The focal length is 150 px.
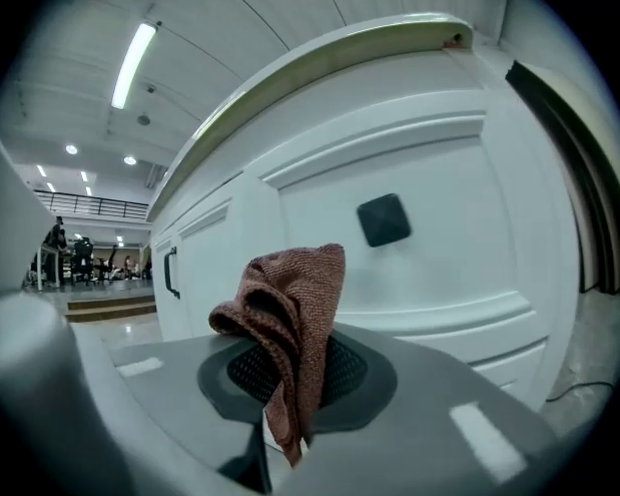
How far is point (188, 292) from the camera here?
0.26 metres

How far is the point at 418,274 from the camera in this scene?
0.10 m

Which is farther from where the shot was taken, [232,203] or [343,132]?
[232,203]

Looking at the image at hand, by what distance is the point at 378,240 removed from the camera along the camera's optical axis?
0.308ft

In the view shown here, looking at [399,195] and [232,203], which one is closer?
[399,195]

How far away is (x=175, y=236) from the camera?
0.30 metres

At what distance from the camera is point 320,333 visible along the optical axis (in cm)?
7.8

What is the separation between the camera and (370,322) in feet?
0.35

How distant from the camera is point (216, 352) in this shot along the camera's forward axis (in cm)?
5.4

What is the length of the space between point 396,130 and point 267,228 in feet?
0.48

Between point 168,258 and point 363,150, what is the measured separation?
0.46m

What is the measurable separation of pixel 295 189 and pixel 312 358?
0.14 metres

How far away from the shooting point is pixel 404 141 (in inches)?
3.70

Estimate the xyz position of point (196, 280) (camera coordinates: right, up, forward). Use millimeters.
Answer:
(-217, -62, 246)

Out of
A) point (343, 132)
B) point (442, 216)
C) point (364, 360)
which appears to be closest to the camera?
point (364, 360)

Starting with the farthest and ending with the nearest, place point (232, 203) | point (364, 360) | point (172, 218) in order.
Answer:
point (172, 218) > point (232, 203) > point (364, 360)

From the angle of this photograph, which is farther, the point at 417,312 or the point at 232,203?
the point at 232,203

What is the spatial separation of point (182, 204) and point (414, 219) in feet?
1.41

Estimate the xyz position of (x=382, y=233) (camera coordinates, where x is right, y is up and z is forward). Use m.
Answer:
(0.047, 0.009, 0.092)

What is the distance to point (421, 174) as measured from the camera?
0.305ft

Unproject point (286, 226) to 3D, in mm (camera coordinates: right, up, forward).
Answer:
(-23, 21, 146)

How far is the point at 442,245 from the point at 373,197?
2.48 inches

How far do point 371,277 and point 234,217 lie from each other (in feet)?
0.57
